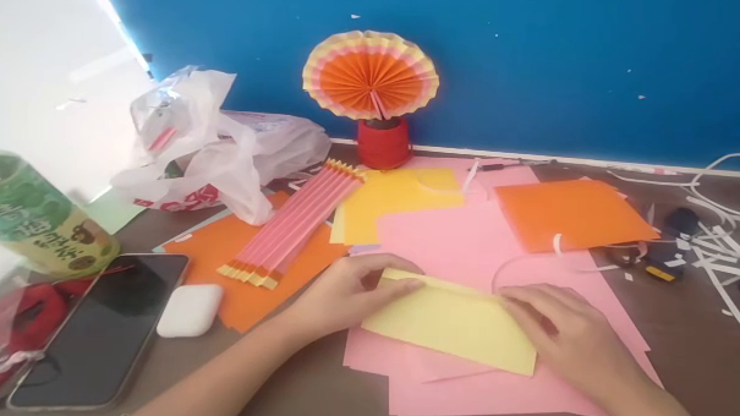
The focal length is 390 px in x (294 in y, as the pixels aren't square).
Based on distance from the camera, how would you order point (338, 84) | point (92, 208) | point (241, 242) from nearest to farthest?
point (338, 84)
point (241, 242)
point (92, 208)

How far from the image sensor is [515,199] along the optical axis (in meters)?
0.476

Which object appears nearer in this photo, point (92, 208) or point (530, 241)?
point (530, 241)

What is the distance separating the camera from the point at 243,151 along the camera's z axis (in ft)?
1.293

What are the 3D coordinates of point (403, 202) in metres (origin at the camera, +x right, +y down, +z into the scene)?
(0.042, -0.010, 0.484)

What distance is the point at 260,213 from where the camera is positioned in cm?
44.8

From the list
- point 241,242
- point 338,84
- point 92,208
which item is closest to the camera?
point 338,84

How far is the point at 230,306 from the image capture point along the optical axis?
1.323 feet

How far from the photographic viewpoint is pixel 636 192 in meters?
0.491

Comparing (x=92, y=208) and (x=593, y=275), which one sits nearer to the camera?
(x=593, y=275)

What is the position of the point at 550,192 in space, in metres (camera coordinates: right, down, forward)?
(0.231, -0.026, 0.484)

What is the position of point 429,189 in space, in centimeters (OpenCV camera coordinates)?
(7.6, -3.3, 50.0)

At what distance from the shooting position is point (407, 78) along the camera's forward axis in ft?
1.302

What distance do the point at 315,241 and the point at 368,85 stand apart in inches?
9.29

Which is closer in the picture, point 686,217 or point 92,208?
point 686,217

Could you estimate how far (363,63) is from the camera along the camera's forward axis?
0.374 m

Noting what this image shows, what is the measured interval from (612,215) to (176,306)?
468 mm

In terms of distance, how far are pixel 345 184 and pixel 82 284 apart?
286mm

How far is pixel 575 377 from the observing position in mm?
314

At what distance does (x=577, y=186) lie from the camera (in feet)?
1.613

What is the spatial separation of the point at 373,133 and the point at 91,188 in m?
0.348

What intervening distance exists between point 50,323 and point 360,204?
1.013 feet

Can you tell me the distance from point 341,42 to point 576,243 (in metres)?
0.378
